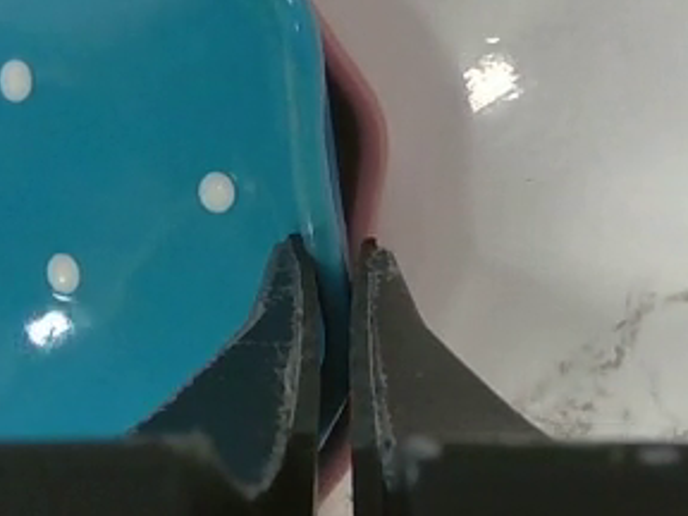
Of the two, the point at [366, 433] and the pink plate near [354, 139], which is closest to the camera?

point at [366, 433]

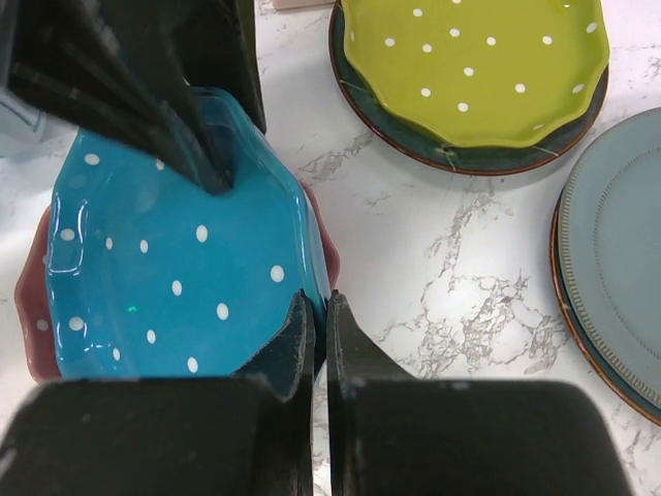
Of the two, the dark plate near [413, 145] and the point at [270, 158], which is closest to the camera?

point at [270, 158]

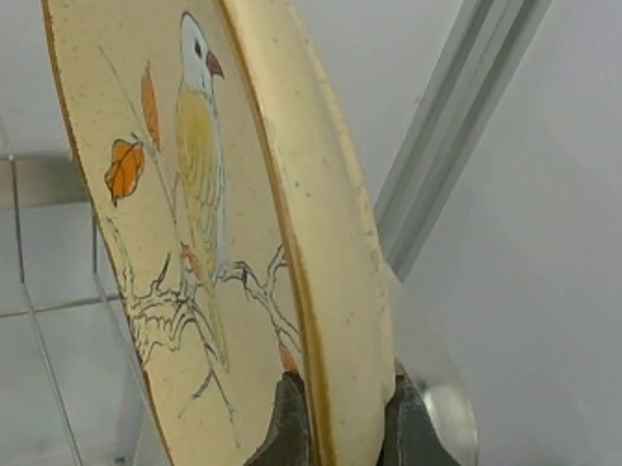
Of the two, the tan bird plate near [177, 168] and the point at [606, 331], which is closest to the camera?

tan bird plate near [177, 168]

